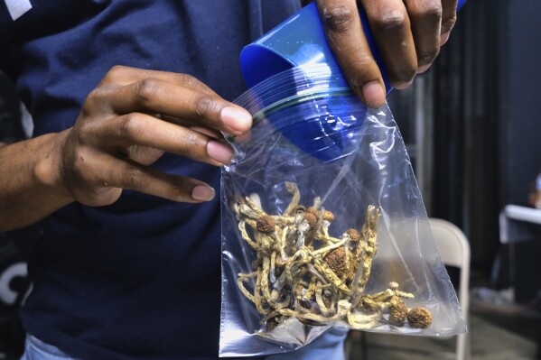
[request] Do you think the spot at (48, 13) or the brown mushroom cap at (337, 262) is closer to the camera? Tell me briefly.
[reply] The brown mushroom cap at (337, 262).
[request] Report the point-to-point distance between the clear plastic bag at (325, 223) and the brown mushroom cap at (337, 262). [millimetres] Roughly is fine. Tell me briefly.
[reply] Roughly 30 mm in a straight line.
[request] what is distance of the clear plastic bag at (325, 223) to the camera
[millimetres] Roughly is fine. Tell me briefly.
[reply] The clear plastic bag at (325, 223) sits about 519 mm away.
